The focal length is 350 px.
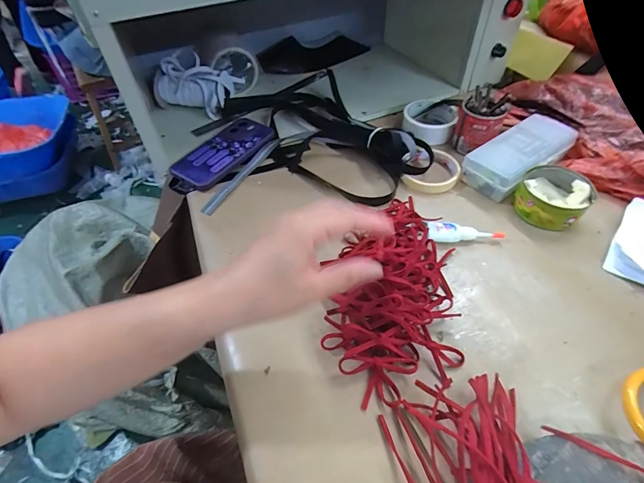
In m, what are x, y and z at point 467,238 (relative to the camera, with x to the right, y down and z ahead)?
(0.179, -0.004, 0.435)

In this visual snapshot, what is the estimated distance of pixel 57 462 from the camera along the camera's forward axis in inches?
34.37

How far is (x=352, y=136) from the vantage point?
0.569 metres

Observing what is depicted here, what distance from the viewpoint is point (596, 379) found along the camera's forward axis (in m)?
0.325

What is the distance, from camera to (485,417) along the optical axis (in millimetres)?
281

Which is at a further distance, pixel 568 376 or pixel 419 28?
pixel 419 28

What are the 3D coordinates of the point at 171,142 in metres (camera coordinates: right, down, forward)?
(-0.254, -0.166, 0.591)

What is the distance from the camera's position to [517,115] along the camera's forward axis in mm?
553

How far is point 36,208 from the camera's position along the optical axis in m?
1.391

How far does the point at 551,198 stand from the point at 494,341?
0.219 m

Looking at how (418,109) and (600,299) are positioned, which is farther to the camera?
(418,109)

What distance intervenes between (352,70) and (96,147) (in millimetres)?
1349

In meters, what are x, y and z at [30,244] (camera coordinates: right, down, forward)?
(-0.651, 0.008, 0.785)

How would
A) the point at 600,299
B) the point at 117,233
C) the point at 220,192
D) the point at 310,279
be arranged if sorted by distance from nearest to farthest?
the point at 310,279
the point at 600,299
the point at 220,192
the point at 117,233

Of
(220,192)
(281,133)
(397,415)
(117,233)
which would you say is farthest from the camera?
(117,233)

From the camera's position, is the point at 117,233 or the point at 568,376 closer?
the point at 568,376

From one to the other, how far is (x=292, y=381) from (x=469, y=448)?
0.157m

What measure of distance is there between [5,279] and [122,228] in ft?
0.895

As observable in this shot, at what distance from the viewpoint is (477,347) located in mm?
354

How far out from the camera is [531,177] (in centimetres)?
46.6

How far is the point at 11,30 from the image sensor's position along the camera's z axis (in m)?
1.666

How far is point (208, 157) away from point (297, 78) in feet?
1.113

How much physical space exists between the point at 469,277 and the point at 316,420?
23.0 centimetres
